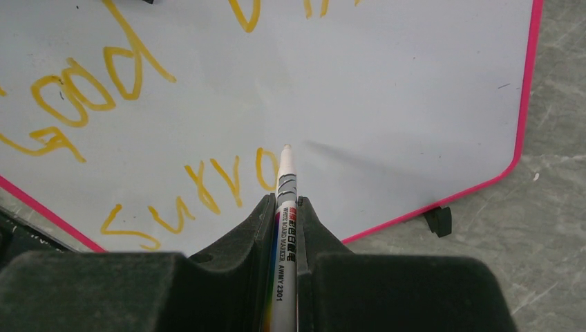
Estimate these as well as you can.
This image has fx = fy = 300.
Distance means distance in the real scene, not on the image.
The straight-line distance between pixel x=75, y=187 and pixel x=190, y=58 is 12.0 centimeters.
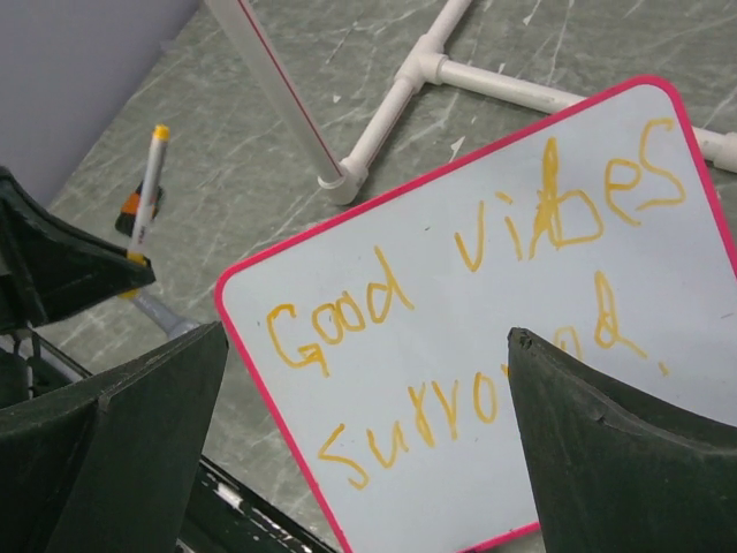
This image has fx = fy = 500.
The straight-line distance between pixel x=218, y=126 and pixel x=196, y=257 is 19.3 centimeters.
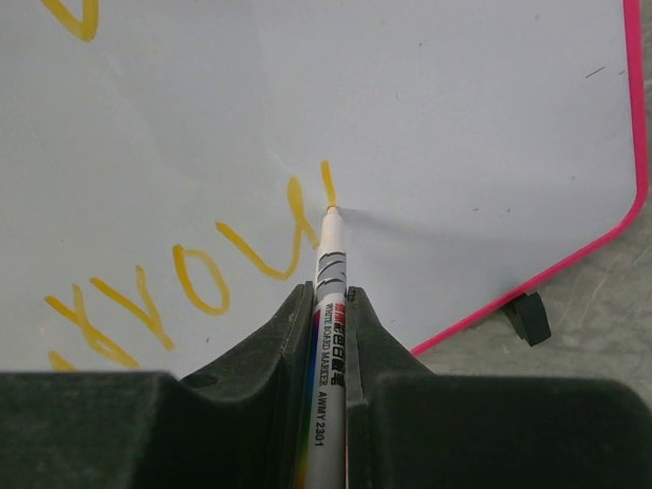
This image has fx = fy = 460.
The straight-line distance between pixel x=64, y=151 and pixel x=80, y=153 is 0.5 centimeters.
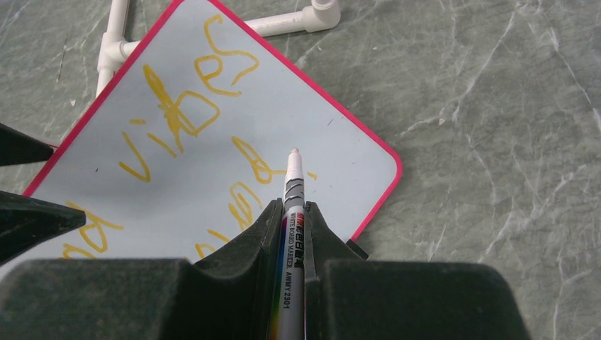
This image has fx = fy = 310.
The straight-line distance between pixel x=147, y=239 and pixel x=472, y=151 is 35.8 centimeters.
